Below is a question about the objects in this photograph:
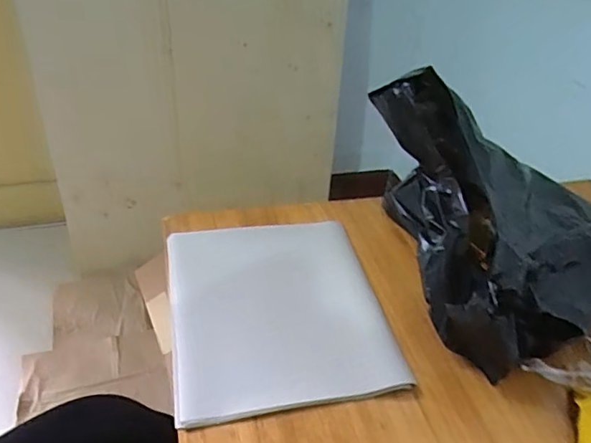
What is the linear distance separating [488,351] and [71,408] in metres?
0.380

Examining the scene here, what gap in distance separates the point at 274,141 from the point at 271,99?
4.06 inches

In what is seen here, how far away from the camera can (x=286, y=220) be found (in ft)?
2.128

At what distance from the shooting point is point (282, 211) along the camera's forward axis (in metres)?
0.661

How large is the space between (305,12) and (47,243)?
78.1cm

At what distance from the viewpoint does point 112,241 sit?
1136mm

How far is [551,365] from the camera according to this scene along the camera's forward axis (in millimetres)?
503

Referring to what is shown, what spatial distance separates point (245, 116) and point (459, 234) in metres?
0.704

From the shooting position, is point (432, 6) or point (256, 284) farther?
point (432, 6)

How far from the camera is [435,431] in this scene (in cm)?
44.4

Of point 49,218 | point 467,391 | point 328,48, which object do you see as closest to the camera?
point 467,391

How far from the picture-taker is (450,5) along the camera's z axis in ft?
3.984

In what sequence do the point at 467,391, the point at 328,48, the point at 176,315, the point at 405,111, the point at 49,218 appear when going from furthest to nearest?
1. the point at 49,218
2. the point at 328,48
3. the point at 405,111
4. the point at 176,315
5. the point at 467,391

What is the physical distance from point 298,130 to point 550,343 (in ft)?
2.469

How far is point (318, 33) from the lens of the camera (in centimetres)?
104.7

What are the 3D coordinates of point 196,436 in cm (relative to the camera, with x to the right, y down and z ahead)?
(-8.3, 17.9, 42.2)

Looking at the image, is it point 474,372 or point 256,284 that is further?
point 256,284

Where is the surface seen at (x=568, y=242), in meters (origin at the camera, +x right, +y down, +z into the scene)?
(0.295, 0.023, 0.543)

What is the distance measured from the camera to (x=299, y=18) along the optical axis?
3.315ft

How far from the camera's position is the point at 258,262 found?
0.579 m

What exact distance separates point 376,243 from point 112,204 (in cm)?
68.8

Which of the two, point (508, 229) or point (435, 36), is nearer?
point (508, 229)

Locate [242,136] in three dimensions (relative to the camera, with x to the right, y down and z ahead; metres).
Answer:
(-0.121, -0.192, 1.144)
